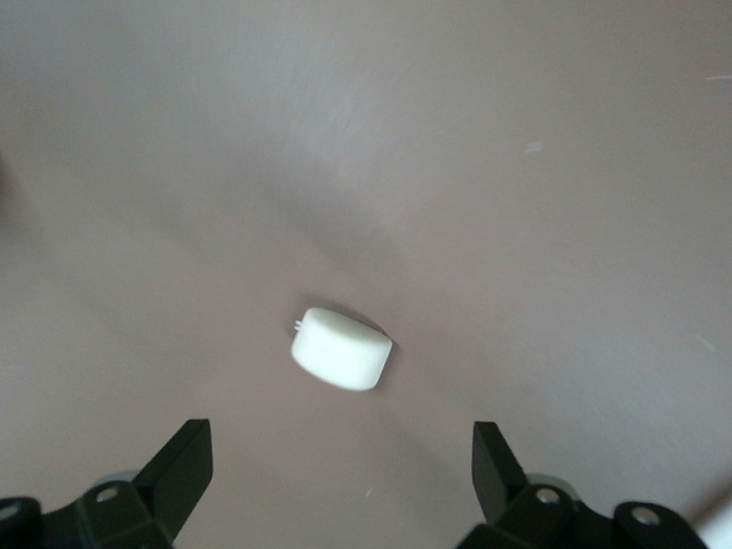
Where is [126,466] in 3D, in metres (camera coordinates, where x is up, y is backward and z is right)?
(-0.145, -0.340, -0.188)

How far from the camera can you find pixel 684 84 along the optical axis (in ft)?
0.863

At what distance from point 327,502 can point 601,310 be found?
23.1 centimetres

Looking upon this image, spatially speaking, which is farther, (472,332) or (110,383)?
(110,383)

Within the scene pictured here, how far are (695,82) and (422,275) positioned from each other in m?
0.199

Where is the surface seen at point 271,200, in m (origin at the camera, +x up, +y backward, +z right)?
(0.054, -0.304, -0.067)

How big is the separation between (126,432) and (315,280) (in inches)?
7.56

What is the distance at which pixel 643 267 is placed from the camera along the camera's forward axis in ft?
0.904

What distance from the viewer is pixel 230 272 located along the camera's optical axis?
314 mm

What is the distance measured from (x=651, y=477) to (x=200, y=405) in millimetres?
314

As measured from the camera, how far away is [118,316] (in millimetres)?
329

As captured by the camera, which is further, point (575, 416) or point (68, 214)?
point (68, 214)

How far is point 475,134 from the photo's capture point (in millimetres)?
282

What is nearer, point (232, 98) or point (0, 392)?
point (232, 98)

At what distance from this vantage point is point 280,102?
297 millimetres

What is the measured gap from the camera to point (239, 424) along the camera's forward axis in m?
0.324

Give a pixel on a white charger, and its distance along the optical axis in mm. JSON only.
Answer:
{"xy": [341, 349], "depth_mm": 274}

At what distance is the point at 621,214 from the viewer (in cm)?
27.5
